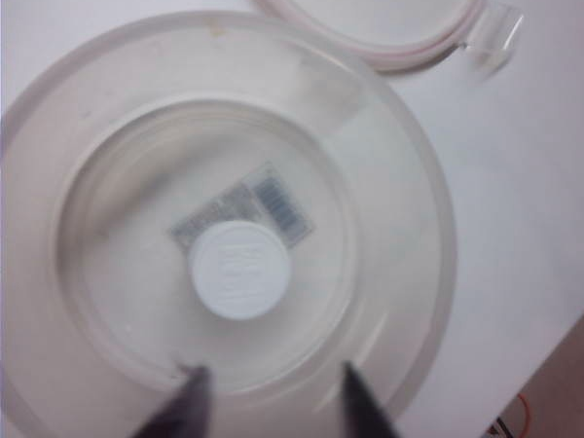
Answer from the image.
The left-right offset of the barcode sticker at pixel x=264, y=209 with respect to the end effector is 0.02 meters left.
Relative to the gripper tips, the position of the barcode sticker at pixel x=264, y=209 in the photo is higher.
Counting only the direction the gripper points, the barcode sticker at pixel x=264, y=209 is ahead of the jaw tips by 0.12 meters.
